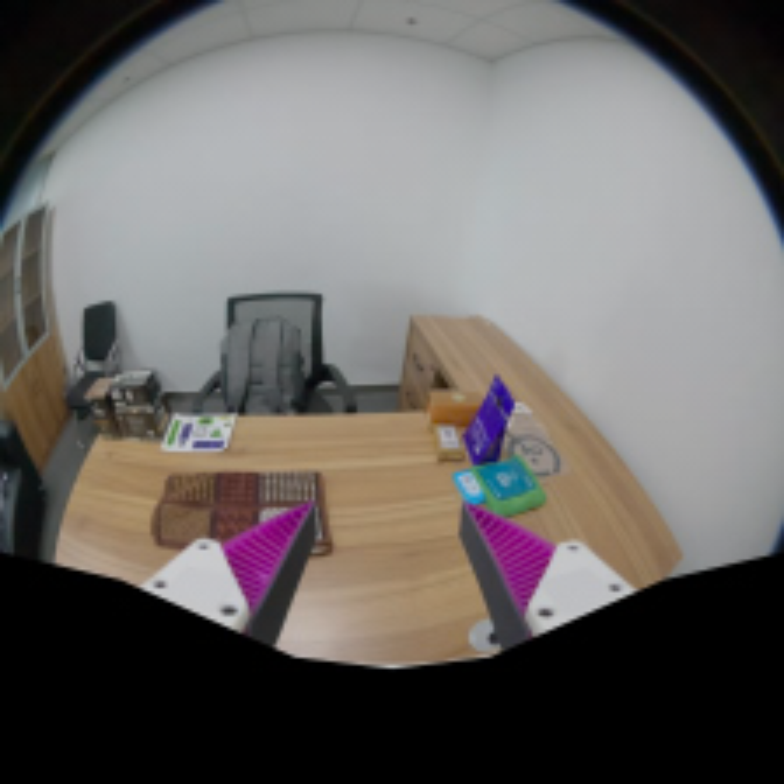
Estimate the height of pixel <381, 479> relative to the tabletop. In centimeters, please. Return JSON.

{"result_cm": 0.0}

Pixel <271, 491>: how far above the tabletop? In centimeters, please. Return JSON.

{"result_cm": 1.8}

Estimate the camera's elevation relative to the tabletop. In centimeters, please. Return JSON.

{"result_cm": 51.0}

